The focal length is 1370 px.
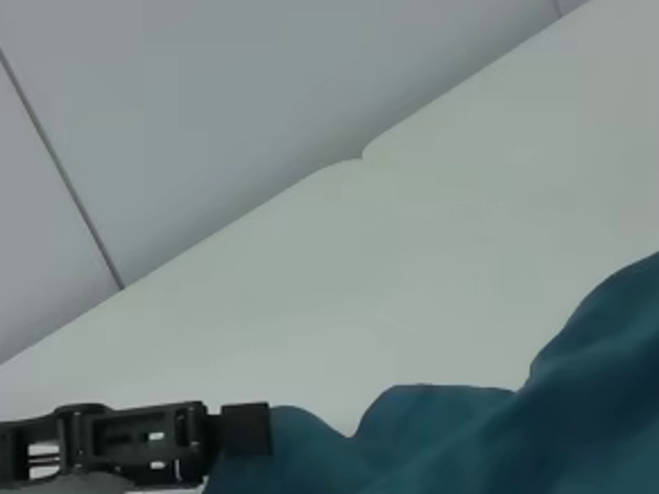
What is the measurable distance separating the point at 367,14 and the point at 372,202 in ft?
0.561

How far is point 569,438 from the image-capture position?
51.6 centimetres

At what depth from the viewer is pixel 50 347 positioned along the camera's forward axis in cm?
84.6

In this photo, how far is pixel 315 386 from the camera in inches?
25.88

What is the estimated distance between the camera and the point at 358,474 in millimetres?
548

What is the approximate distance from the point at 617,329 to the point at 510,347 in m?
0.054

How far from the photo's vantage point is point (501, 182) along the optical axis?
78.1cm

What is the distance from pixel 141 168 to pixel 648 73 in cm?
32.5

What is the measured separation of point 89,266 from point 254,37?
7.34 inches

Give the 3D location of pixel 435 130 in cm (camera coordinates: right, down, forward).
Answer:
(7.0, -7.7, 90.2)

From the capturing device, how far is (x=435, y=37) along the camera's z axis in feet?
3.189

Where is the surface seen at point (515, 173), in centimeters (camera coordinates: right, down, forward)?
(10.6, -4.2, 78.3)

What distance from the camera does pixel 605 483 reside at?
0.487 m

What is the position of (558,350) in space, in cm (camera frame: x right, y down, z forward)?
(9.4, 4.3, 56.9)

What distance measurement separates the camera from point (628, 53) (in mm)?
878

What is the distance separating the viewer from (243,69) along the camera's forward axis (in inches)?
35.79

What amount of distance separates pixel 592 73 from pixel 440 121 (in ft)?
0.340

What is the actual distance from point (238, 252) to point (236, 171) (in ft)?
0.291

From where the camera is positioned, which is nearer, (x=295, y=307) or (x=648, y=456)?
(x=648, y=456)

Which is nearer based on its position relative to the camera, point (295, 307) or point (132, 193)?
point (295, 307)

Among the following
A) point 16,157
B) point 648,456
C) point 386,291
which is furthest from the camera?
point 16,157

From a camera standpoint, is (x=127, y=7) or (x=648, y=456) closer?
(x=648, y=456)

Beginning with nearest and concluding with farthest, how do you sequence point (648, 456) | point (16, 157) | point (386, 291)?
1. point (648, 456)
2. point (386, 291)
3. point (16, 157)
